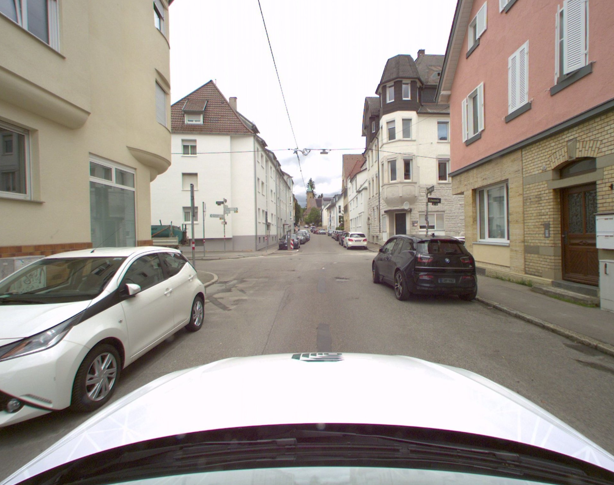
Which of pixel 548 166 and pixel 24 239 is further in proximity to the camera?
pixel 548 166

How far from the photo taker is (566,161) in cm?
710

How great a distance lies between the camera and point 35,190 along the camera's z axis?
20.9ft

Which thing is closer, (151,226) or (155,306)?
(155,306)

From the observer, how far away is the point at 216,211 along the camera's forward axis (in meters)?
26.0

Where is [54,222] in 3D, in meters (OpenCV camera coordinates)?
(-5.37, -0.43, 6.66)

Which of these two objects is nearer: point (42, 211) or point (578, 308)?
point (578, 308)

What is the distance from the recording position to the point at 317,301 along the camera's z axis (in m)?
7.14

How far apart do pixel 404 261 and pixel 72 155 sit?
26.4 ft

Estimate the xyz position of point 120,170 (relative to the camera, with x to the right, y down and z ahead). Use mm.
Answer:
(-5407, -2062, 9015)

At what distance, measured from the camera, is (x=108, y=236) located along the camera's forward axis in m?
8.93

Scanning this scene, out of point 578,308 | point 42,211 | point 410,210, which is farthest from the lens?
point 410,210

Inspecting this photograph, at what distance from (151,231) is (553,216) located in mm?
11656

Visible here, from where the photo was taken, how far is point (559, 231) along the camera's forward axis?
7.46 metres

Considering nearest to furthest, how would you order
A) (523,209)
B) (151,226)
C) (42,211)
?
(42,211) → (523,209) → (151,226)

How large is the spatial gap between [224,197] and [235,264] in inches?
440

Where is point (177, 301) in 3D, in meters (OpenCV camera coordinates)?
(-1.87, 0.85, 4.53)

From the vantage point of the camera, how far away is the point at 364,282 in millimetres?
9947

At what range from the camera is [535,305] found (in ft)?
20.6

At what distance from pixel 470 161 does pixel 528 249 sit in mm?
4346

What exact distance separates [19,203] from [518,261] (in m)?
12.0

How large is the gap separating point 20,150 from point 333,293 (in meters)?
7.37

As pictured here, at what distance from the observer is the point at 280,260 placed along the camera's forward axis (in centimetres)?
1777
